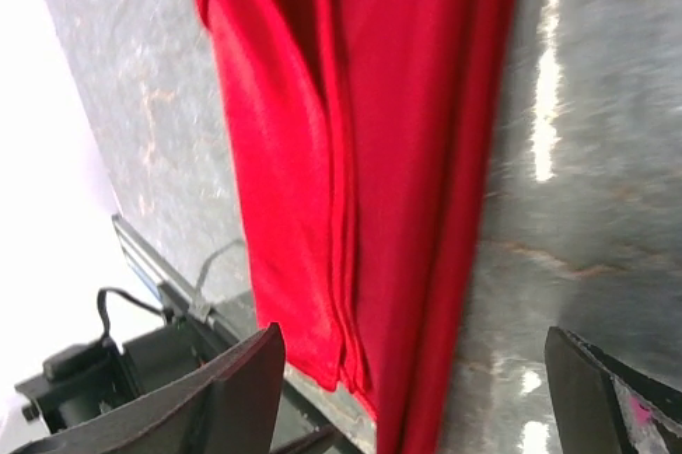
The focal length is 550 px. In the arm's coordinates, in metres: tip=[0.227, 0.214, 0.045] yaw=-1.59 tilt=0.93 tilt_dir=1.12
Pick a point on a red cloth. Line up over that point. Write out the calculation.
Red cloth: at (357, 35)
Spot straight below the gripper: (503, 296)
Gap right in the image ≈ -0.061 m
Gap up in the image ≈ 0.069 m
Image right, in the arm's axes = (cos(yaw), sin(yaw)) = (cos(-1.59), sin(-1.59)) = (-0.019, -1.000)
Image up, in the arm's axes = (-sin(yaw), cos(yaw)) = (1.000, -0.019)
Move = gap right × image right + gap up × image up = -0.061 × (-0.019, -1.000) + 0.069 × (1.000, -0.019) = (0.070, 0.060) m
Goal = tip + move = (0.227, 0.214) + (0.070, 0.060) = (0.297, 0.274) m
Distance to move = √(0.070² + 0.060²) = 0.092 m
Lined up to begin with (within 0.02 m)? 0.092 ≥ 0.02, so no
